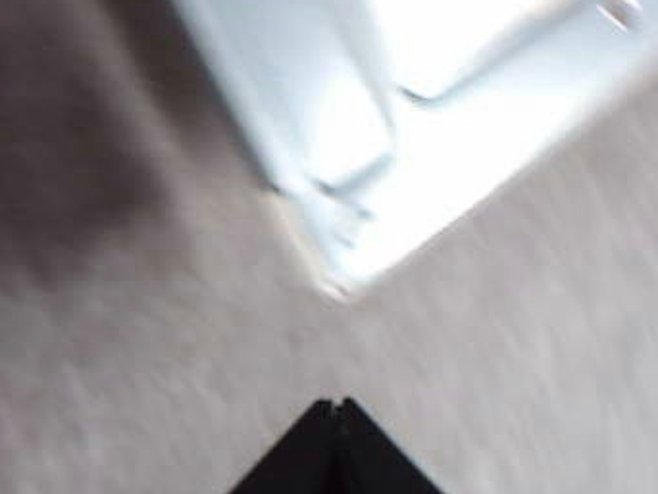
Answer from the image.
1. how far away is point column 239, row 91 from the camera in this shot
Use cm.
12.3 cm
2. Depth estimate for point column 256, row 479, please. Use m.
0.103 m
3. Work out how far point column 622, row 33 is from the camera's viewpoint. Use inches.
6.4 in
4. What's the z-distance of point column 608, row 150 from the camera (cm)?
23.4 cm
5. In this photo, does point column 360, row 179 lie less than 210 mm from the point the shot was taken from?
yes
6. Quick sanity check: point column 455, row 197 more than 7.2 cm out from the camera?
yes
